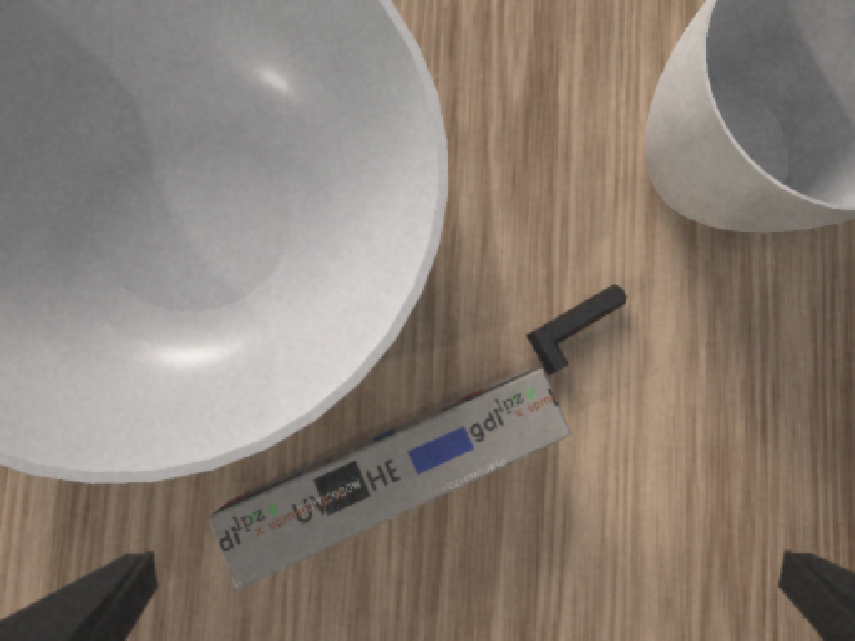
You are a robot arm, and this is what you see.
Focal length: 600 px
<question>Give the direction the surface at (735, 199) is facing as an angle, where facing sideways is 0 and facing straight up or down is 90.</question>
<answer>5°.</answer>
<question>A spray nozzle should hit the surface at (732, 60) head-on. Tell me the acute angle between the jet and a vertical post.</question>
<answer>70°.</answer>
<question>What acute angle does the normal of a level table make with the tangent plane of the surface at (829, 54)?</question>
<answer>13°.</answer>
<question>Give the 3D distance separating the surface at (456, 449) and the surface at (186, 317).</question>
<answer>0.109 metres.</answer>
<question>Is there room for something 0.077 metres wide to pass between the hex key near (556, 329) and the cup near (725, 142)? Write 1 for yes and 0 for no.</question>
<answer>0</answer>
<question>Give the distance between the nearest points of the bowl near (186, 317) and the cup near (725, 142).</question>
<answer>0.076 metres.</answer>
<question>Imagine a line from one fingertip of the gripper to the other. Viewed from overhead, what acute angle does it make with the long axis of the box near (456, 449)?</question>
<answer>24°.</answer>
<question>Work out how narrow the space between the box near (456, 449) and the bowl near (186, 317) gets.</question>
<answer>0.020 metres.</answer>
